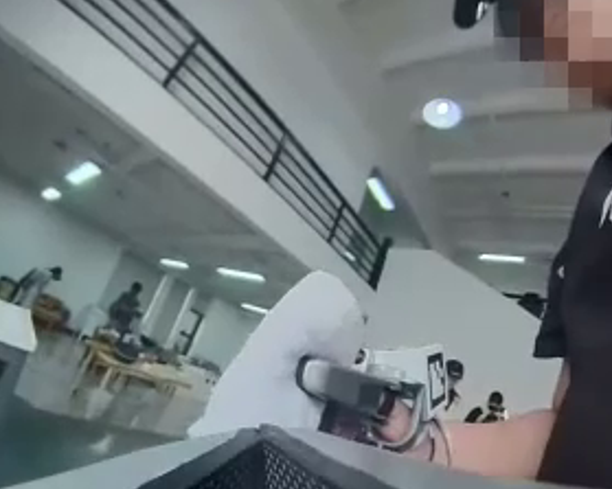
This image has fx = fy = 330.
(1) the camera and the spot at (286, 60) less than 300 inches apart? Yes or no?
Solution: Yes.
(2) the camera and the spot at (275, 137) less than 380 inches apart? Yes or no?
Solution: Yes.
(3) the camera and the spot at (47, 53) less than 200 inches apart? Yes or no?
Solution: Yes.
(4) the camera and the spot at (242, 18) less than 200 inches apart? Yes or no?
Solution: Yes.
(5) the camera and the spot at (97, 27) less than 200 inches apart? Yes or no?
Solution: Yes.
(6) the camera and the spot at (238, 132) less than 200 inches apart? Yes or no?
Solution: Yes.
